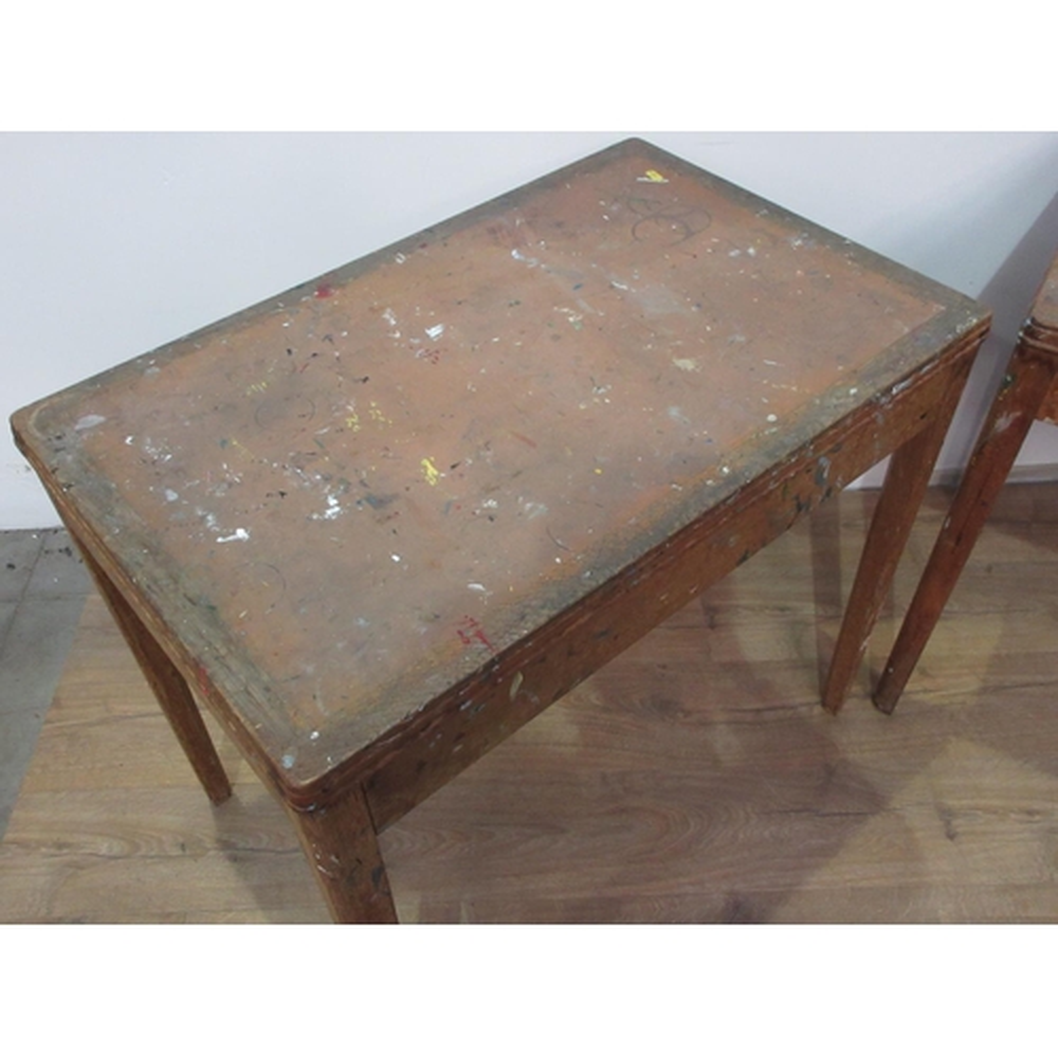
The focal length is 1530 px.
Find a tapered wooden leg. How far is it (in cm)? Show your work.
Location: (887, 540)
Endpoints: (828, 709), (963, 362)
Apparent size = sqrt((963 - 828)^2 + (709 - 362)^2) = 372 px
Actual size: about 50.0 cm
Distance from the camera = focal length * actual size / apparent size = 1530 * 50.0 / 372 = 205.6 cm
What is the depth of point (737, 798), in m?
2.237
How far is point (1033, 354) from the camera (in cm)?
179.2
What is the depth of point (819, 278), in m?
1.848
